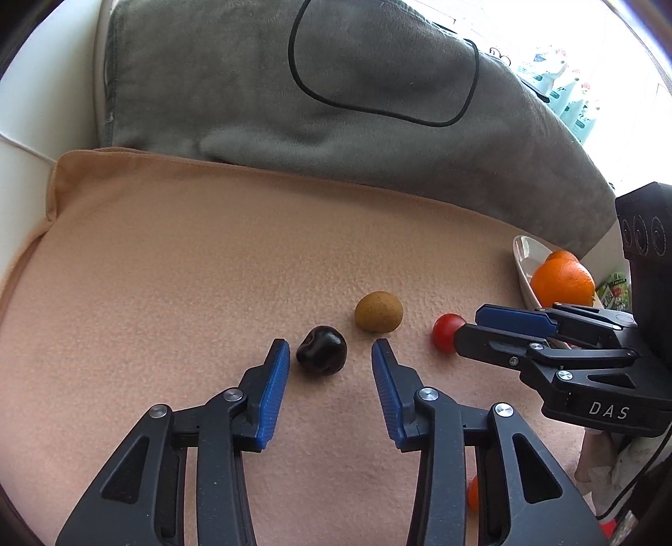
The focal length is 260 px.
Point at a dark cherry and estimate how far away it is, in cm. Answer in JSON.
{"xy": [323, 351], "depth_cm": 11.9}
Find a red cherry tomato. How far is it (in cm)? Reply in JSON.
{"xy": [449, 323], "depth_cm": 14.8}
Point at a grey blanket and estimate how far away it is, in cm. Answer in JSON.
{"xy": [199, 78], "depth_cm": 14.8}
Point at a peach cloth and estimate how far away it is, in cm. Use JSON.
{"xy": [164, 277], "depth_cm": 13.4}
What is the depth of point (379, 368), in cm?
10.3
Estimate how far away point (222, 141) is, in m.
0.195
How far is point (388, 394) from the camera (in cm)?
8.5
